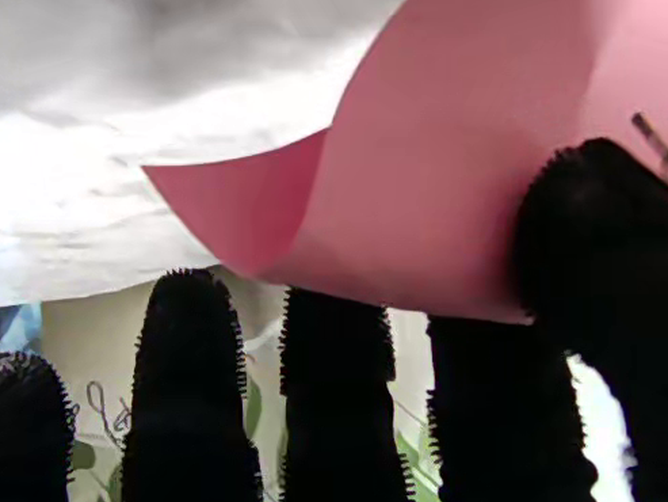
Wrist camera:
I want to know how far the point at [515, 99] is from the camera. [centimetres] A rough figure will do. about 9 cm
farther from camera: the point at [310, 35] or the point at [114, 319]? the point at [114, 319]
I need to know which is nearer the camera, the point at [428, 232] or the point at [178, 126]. the point at [428, 232]
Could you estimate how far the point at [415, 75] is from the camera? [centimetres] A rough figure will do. about 9 cm
